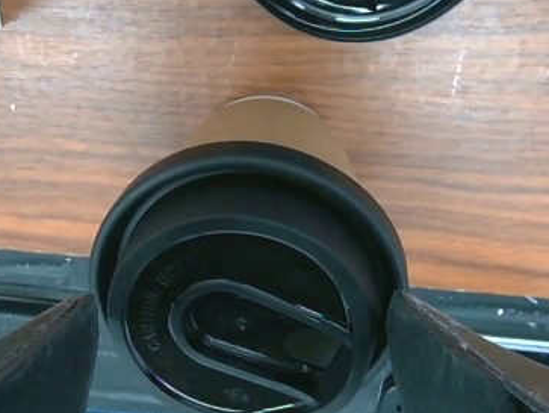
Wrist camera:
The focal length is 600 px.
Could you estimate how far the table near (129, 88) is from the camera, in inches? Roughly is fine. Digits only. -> 9
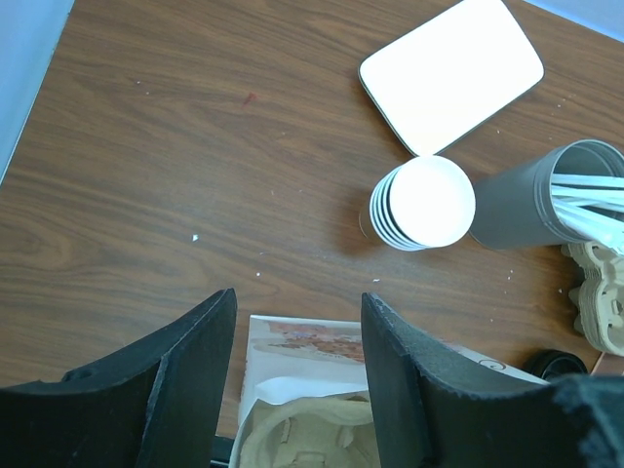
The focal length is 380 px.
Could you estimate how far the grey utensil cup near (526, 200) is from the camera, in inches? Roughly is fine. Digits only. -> 16
